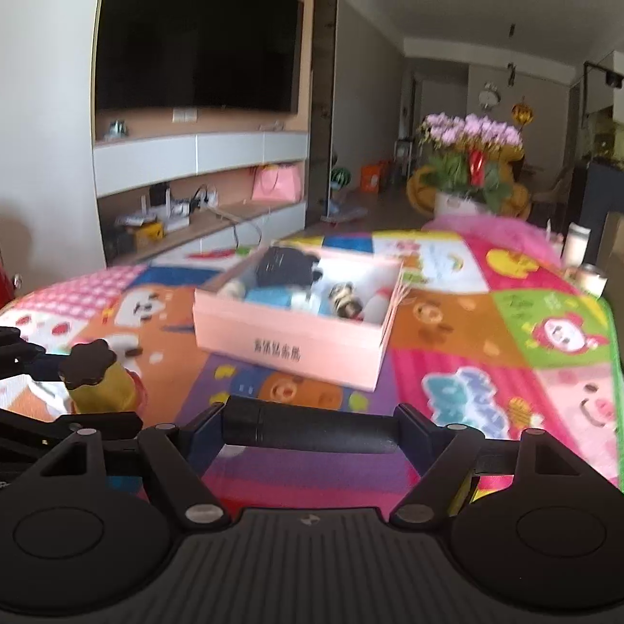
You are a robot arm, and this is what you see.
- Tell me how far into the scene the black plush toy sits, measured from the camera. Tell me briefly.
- It's about 0.434 m away.
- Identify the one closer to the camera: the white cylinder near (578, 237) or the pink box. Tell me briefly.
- The pink box, by the look of it.
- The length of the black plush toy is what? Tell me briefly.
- 0.072 m or so.
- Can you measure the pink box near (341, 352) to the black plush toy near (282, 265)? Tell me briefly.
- Somewhere around 0.159 m.
